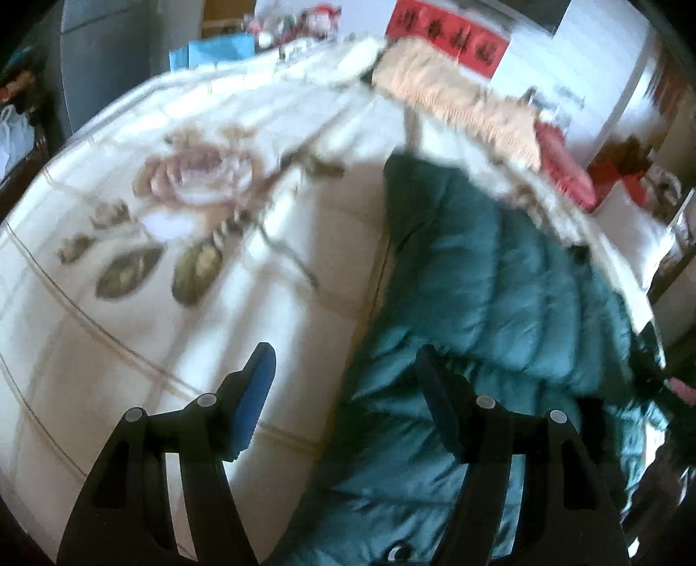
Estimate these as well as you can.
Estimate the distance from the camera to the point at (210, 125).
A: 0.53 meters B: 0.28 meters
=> B
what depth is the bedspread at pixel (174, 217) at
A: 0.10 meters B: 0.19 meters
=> B
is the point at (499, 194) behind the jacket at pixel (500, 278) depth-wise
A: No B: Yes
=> B
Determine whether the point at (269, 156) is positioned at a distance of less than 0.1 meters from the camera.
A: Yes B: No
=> B
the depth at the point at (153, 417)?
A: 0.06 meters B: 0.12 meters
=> A
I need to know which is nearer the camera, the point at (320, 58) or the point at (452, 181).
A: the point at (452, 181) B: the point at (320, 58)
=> A
